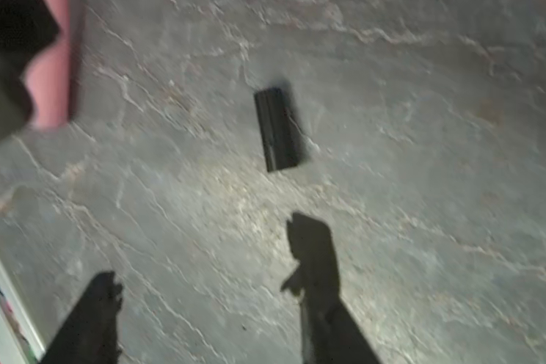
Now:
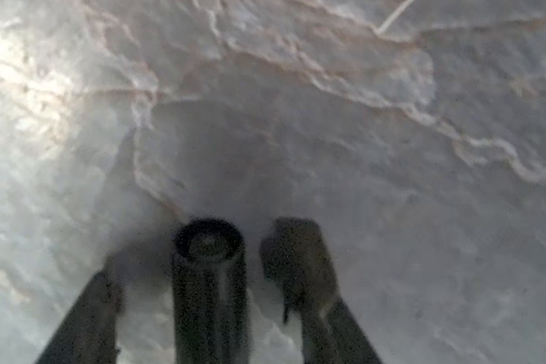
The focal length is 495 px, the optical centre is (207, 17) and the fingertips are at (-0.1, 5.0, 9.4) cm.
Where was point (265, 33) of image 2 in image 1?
[277, 14]
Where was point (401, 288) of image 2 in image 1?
[357, 109]
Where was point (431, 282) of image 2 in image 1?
[370, 102]
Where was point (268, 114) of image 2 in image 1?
[285, 44]
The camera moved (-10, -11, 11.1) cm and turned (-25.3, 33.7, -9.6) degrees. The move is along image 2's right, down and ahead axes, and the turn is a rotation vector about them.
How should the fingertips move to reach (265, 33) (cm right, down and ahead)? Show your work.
Match in image 1: (277, 14)
Lens distortion: small
Corrected for the turn = (277, 14) rotated by (25.3, -33.7, 9.6) degrees = (-23, -254)
Parallax in x = -23 − 265 = -288 px
Pixels from centre = -23 − 207 = -230 px
Depth = (focal length × move right − pixels from centre × move ahead) / parallax = (495 × (-10) − (-230) × 11.1) / (-288) = (-4950 − (-2553)) / (-288) = -2397 / (-288) = 8.3 cm
Right of the camera = (x − centre x) × depth / focal length = (265 − 207) × 8.3 / 495 = 1.0 cm
Down from the camera = (y − centre y) × depth / focal length = (33 − 17) × 8.3 / 495 = 0.3 cm
From the fingertips = (right, down, depth) − fingertips = (1.0, 0.3, 8.3) − (-0.1, 5.0, 9.4) = (1.1, -4.7, -1.1) cm
Between the fingers? no
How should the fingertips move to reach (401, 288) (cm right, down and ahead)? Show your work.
Match in image 1: (357, 109)
Lens distortion: small
Corrected for the turn = (357, 109) rotated by (25.3, -33.7, 9.6) degrees = (55, -121)
Parallax in y = -121 − 288 = -409 px
Pixels from centre = -121 − 17 = -138 px
Depth = (focal length × move down − pixels from centre × move ahead) / parallax = (495 × (-11) − (-138) × 11.1) / (-409) = (-5445 − (-1531.8)) / (-409) = -3913.2 / (-409) = 9.6 cm
Right of the camera ≈ 3.8 cm
Down from the camera ≈ 4.9 cm
From the fingertips = (right, down, depth) − fingertips = (3.8, 4.9, 9.6) − (-0.1, 5.0, 9.4) = (3.9, -0.1, 0.2) cm
Between the fingers? maybe
